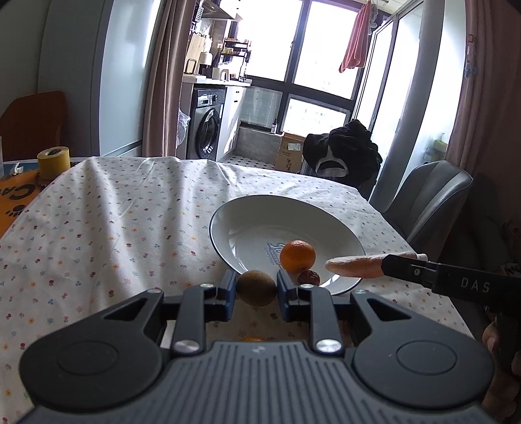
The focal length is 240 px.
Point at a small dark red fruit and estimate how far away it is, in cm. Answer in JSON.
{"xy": [309, 277], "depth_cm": 26.3}
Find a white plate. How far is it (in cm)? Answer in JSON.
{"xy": [254, 224], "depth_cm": 35.4}
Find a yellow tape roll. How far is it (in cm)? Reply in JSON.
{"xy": [54, 161], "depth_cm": 35.8}
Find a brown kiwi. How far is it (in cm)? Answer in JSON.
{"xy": [256, 290], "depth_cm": 13.0}
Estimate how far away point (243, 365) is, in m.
0.052
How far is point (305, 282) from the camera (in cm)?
26.0
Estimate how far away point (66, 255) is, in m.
0.230
